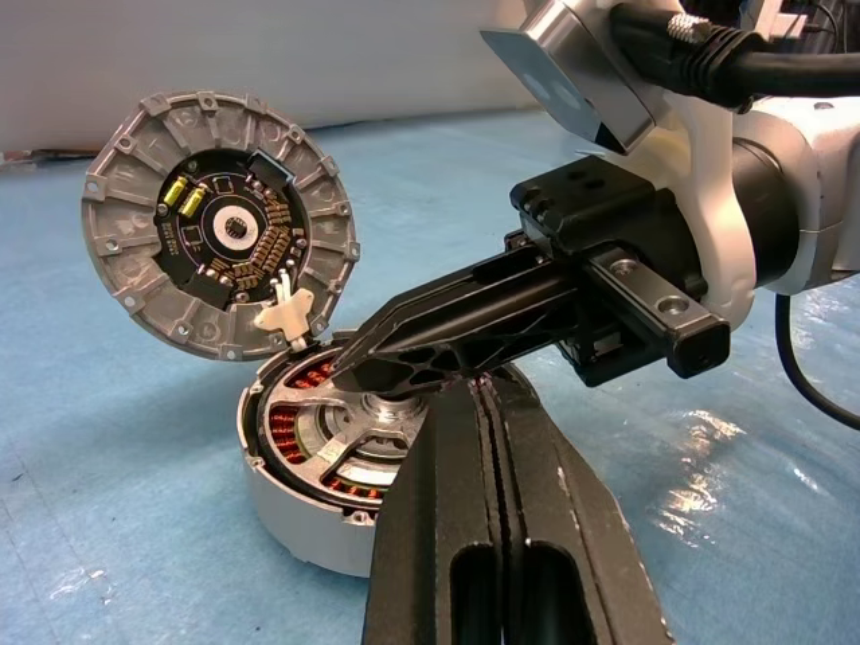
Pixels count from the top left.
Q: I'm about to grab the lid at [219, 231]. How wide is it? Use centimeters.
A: Roughly 8.7 cm.
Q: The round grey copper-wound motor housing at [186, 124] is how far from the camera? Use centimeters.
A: Roughly 16.8 cm.
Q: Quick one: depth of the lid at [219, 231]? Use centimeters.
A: Roughly 18.1 cm.
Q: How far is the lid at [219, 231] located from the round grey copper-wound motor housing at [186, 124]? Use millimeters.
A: Roughly 35 mm.
